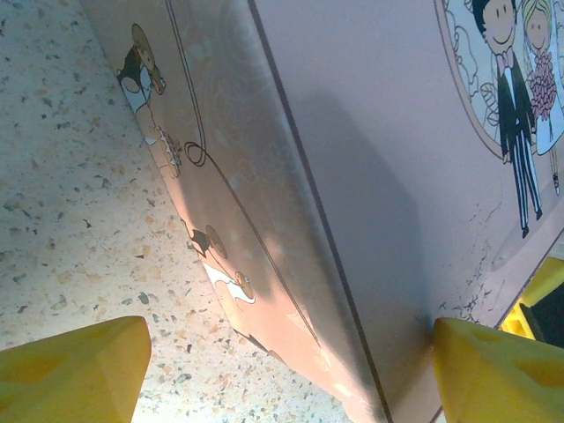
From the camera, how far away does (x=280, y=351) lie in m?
0.12

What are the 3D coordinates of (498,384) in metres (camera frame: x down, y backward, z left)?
(0.033, -0.064, -0.041)

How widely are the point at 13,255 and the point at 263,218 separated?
84 millimetres

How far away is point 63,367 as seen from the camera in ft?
0.21

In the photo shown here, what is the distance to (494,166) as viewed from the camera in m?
0.11

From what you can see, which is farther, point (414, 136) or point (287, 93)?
point (414, 136)

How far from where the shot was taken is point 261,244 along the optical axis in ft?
0.29

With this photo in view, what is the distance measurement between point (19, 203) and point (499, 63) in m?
0.16

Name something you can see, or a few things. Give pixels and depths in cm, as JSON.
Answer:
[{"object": "pink tin", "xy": [370, 176], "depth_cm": 7.6}, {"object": "counter", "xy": [62, 221], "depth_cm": 11.4}]

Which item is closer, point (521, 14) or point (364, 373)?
point (364, 373)

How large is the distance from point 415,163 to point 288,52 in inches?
1.70

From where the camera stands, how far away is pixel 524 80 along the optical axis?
12.3cm

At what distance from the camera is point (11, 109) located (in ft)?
0.34

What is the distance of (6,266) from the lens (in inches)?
4.15

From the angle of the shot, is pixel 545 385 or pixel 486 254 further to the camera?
pixel 486 254

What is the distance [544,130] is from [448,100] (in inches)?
2.81

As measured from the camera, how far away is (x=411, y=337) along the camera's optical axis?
0.09 m

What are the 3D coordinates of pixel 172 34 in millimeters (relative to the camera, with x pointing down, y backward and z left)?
(-39, -76, 25)
